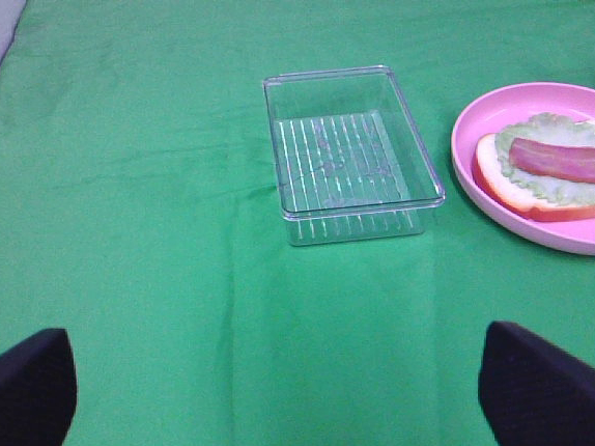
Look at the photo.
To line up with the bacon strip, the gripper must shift right.
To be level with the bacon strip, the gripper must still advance 0.337 meters.
